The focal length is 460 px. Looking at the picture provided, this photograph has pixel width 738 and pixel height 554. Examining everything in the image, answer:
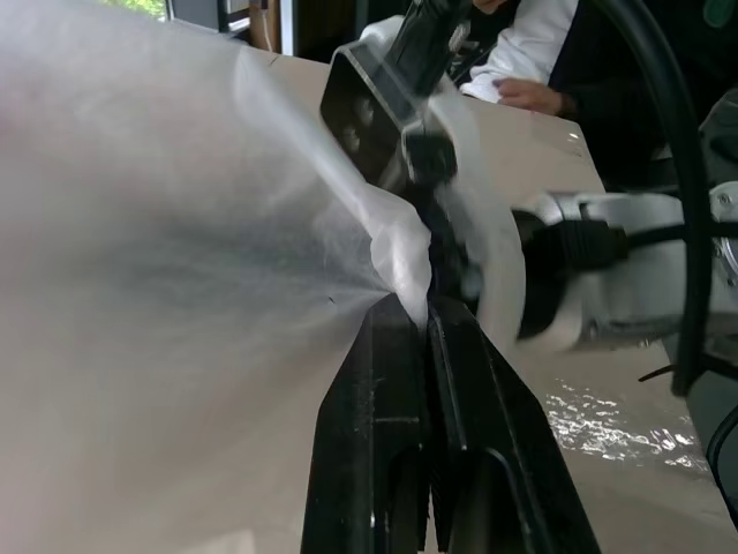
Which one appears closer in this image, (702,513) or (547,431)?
(547,431)

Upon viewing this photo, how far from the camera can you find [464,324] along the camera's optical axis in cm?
7.2

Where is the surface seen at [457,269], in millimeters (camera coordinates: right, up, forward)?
(19, 1, 100)

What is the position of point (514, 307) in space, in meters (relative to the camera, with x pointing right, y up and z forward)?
(0.032, -0.007, 0.102)

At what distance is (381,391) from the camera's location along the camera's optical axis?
2.41 inches

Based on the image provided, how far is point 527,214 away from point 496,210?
0.157ft

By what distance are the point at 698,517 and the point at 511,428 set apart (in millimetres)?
248

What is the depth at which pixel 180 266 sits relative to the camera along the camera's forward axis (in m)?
0.141

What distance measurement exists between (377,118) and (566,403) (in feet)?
0.713

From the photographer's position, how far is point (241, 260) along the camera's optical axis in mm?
133

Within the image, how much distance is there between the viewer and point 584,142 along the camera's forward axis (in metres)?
0.525

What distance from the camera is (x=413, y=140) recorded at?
10.9 cm

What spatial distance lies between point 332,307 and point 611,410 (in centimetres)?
21.9

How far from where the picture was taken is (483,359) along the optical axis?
2.59 inches

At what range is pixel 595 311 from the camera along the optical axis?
0.471 feet

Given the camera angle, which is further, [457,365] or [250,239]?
[250,239]

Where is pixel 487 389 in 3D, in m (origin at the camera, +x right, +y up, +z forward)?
(0.016, -0.015, 0.061)

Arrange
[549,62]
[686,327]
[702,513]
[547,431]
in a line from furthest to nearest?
[549,62] → [702,513] → [686,327] → [547,431]

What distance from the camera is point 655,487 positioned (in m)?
0.235

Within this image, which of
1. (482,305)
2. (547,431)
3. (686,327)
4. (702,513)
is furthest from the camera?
(702,513)

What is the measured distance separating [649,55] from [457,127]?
4.5 centimetres

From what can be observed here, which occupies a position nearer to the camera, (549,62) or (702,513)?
(702,513)

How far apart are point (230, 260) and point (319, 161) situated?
0.049 meters
